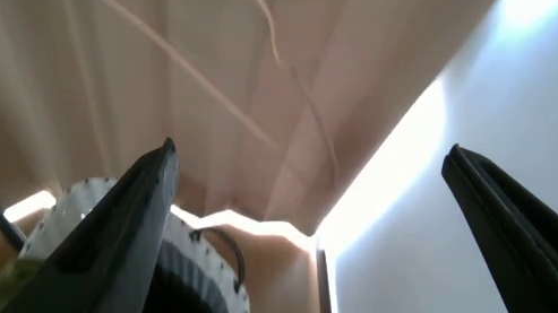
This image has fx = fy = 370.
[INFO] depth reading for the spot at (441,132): 72.9 cm
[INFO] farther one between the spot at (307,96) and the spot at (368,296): the spot at (368,296)
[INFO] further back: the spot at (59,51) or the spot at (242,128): the spot at (242,128)
